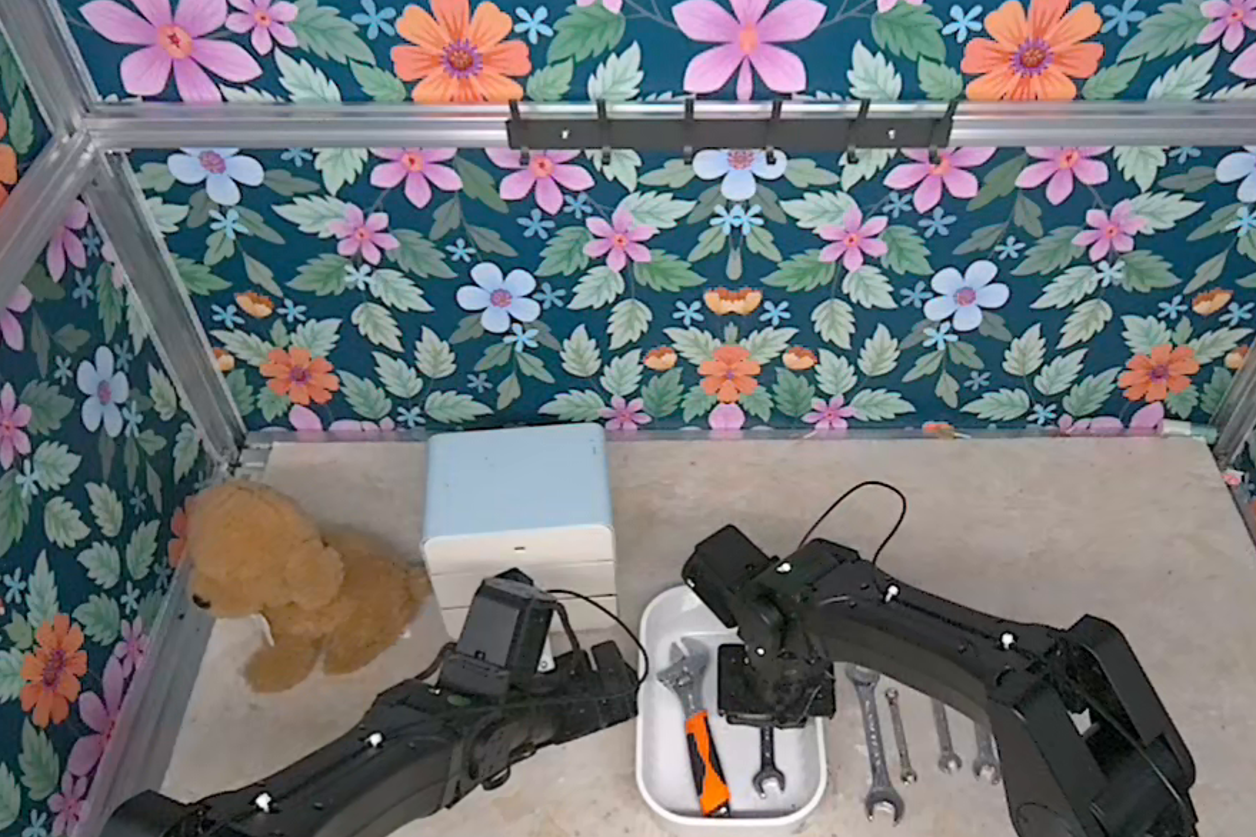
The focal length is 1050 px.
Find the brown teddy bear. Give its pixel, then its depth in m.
(319, 596), 0.921 m
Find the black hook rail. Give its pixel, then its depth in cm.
(606, 134), 93.7 cm
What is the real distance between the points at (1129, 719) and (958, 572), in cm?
53.5
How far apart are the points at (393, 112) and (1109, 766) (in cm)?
80.4
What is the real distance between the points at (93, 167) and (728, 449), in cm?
69.5
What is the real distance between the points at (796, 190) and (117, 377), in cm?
70.7
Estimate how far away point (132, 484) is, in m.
1.09
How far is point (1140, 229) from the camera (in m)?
1.07
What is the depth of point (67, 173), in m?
0.94
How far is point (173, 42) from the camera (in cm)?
90.8
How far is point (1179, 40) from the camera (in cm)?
91.0
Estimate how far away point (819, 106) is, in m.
0.96
